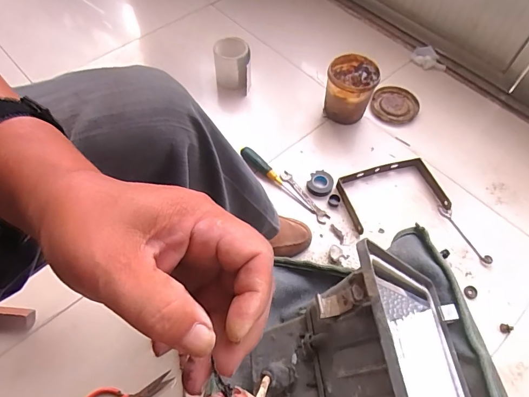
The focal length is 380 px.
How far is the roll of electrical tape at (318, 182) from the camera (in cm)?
86.5
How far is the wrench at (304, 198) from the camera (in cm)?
85.5
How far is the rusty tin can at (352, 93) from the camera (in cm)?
94.0
